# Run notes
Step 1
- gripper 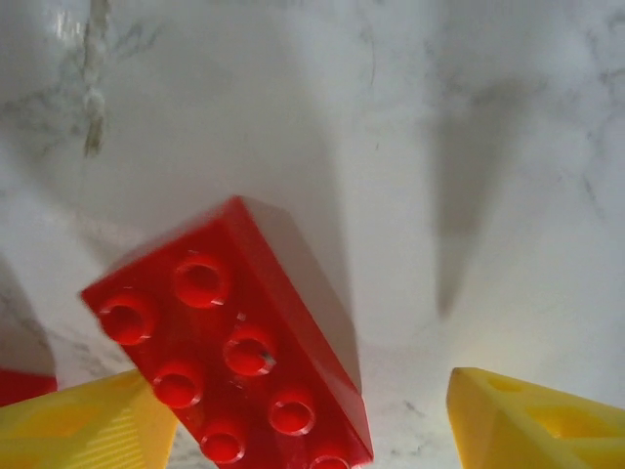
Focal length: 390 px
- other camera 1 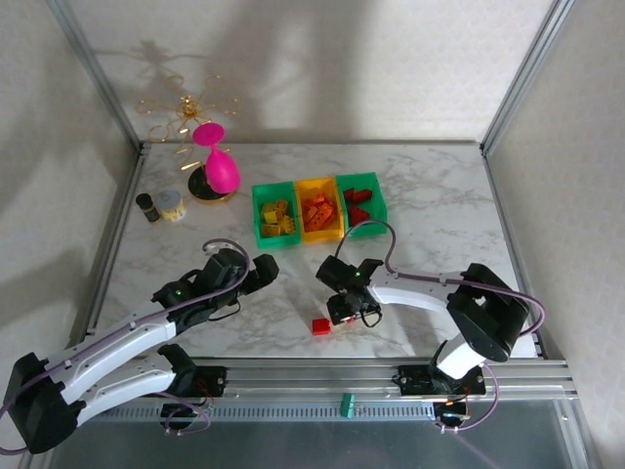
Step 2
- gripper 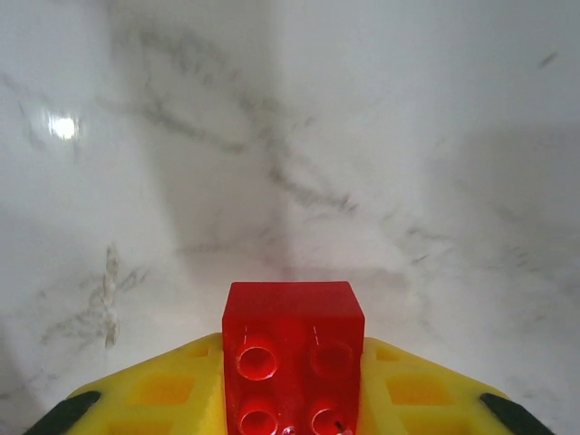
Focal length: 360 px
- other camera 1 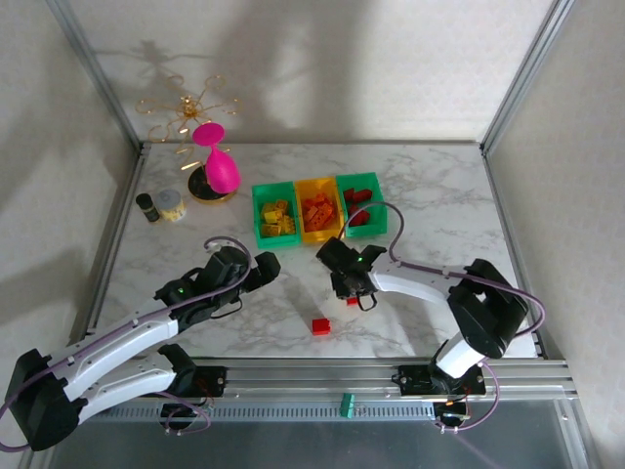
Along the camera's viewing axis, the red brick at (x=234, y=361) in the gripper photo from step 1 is 2.8 inches out.
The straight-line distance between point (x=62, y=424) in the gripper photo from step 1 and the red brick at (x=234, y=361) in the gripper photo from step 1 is 1.4 inches.
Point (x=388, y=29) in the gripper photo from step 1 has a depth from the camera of 2.9 inches.
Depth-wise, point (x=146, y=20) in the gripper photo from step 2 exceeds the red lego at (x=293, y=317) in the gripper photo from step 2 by 1.1 inches.
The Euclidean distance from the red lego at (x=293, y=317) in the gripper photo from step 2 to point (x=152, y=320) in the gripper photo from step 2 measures 2.5 inches.
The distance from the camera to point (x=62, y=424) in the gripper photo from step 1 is 2.8 inches.
